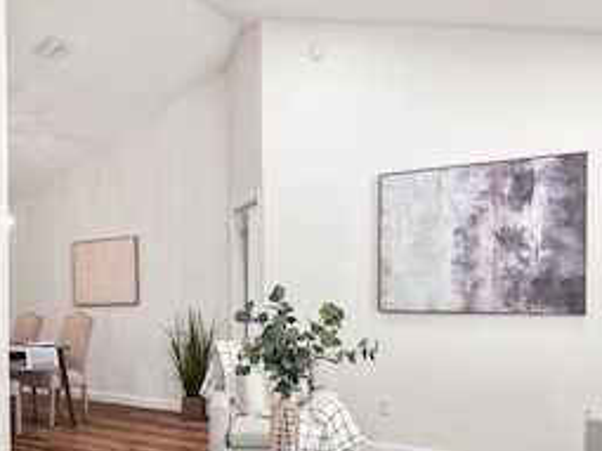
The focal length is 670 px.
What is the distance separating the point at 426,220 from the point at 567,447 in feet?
5.12

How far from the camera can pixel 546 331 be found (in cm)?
428

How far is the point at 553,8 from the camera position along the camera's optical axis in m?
4.10

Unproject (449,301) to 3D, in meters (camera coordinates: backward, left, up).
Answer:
(-4.44, -0.88, -0.49)

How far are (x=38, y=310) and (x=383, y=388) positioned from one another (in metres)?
4.36

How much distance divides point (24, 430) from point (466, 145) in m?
3.87

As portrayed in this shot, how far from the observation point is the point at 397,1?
4.29 meters

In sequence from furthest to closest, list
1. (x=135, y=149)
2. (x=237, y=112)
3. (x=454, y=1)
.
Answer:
1. (x=135, y=149)
2. (x=237, y=112)
3. (x=454, y=1)

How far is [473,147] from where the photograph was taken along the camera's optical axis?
4500mm

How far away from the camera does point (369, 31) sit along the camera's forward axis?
4.76 m

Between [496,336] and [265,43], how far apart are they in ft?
8.11

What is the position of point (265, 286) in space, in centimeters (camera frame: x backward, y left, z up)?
(-481, 28, -45)

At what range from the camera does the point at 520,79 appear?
4.47 m

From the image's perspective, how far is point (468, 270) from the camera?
441cm

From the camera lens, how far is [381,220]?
182 inches

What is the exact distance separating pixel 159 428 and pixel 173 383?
0.89m

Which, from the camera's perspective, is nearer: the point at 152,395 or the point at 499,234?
the point at 499,234

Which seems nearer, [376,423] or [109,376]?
[376,423]

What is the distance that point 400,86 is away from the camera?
467 cm

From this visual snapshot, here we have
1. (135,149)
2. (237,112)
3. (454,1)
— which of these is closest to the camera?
(454,1)

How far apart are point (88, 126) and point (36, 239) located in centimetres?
171

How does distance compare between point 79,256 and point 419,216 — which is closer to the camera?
point 419,216

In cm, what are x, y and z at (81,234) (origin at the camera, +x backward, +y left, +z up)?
(-689, 235, -10)
